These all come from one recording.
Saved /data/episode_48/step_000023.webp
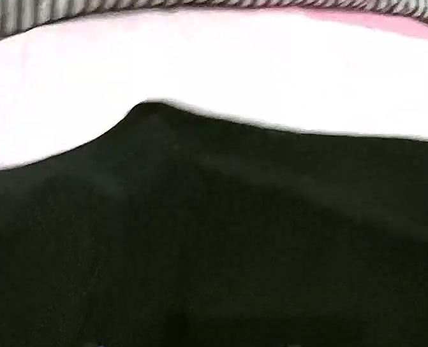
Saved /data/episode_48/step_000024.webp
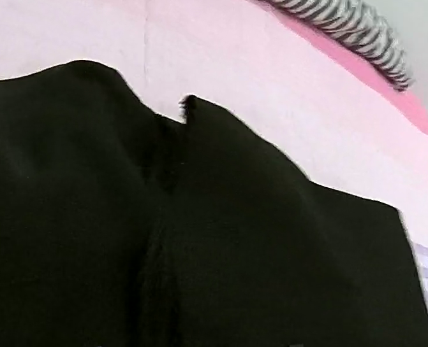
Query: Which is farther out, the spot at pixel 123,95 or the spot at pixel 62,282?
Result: The spot at pixel 123,95.
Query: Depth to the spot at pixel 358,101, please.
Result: ~18.4 inches.
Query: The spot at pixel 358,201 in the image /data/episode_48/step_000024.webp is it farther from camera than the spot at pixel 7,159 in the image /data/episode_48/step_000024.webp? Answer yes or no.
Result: Yes.
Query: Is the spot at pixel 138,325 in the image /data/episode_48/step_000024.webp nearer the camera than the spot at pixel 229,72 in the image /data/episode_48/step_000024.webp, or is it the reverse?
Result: The spot at pixel 138,325 in the image /data/episode_48/step_000024.webp.
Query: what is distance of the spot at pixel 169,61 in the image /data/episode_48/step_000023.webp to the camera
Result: ~13.2 inches.
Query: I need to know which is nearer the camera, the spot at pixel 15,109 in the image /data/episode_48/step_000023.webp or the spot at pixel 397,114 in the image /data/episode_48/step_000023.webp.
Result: The spot at pixel 15,109 in the image /data/episode_48/step_000023.webp.
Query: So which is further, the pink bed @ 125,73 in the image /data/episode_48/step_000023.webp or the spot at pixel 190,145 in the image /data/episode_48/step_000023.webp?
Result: The pink bed @ 125,73 in the image /data/episode_48/step_000023.webp.
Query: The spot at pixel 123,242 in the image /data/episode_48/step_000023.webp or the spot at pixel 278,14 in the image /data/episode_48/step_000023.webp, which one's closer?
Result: The spot at pixel 123,242 in the image /data/episode_48/step_000023.webp.
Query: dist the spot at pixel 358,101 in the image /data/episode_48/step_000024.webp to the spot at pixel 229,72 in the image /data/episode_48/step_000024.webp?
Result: ~9.3 inches.
